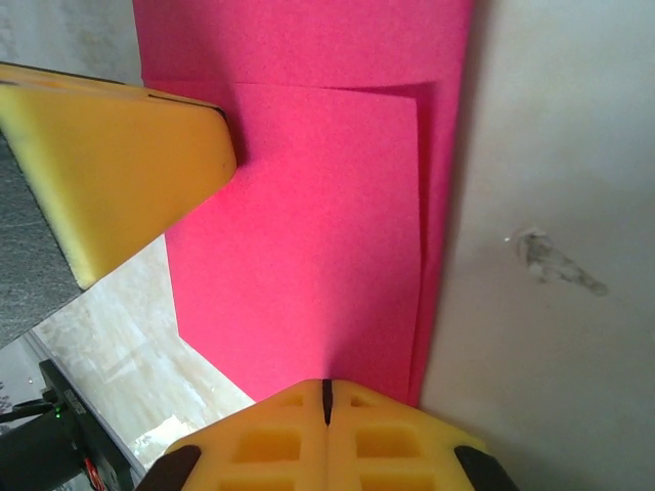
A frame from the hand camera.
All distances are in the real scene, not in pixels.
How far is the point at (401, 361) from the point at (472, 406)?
approx. 1.4 centimetres
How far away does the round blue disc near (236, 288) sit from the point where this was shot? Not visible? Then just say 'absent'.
absent
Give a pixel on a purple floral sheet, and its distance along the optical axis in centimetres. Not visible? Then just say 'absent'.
absent
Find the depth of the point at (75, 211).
approx. 6.6 centimetres
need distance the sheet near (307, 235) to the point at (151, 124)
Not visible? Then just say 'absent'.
approx. 3.6 centimetres
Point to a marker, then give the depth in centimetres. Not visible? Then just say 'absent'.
absent
